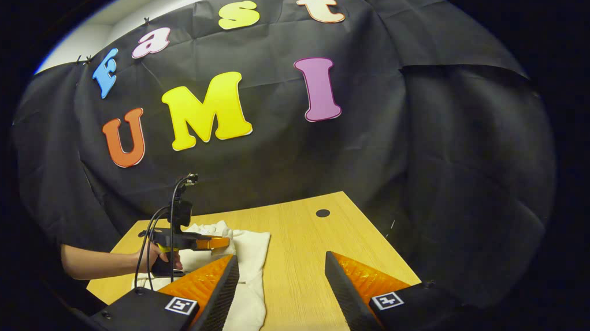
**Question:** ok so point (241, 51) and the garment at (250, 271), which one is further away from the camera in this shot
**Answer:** point (241, 51)

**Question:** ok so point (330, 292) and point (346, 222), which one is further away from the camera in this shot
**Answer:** point (346, 222)

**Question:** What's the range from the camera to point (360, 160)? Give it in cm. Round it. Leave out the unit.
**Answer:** 83

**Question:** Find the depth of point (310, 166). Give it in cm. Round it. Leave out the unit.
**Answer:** 81

